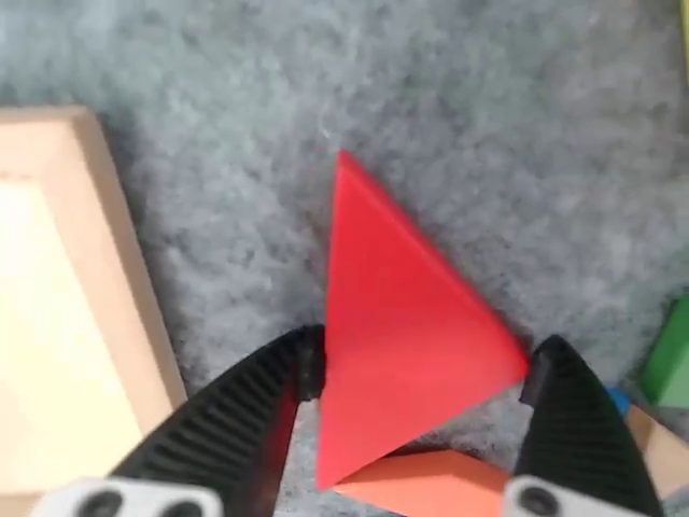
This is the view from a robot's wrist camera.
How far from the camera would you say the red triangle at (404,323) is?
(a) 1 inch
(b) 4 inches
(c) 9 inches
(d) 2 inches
b

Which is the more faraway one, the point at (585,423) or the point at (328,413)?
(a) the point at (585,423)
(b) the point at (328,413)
b

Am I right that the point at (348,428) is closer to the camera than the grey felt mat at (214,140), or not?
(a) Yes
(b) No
b

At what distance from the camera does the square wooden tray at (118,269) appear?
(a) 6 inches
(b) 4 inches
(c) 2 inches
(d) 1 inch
b

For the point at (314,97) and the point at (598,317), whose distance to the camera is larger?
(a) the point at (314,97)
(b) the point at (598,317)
b

